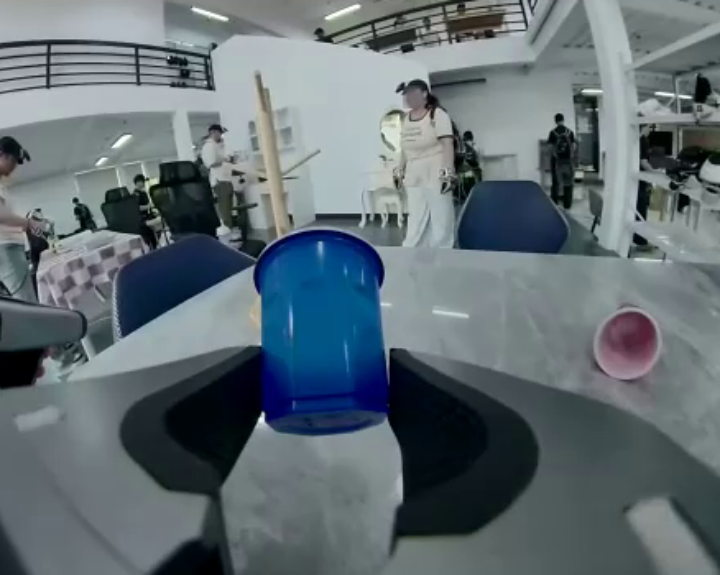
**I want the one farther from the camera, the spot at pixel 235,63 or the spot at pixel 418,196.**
The spot at pixel 235,63

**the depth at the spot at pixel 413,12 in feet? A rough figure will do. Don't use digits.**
Nine feet

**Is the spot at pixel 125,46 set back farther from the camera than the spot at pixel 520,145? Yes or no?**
No

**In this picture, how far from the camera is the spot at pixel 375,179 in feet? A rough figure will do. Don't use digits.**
Ten feet

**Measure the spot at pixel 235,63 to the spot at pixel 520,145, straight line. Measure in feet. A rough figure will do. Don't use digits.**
Nineteen feet

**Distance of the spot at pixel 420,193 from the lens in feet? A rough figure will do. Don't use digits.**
Six feet

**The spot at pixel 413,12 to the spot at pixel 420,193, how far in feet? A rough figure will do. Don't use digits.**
Fourteen feet

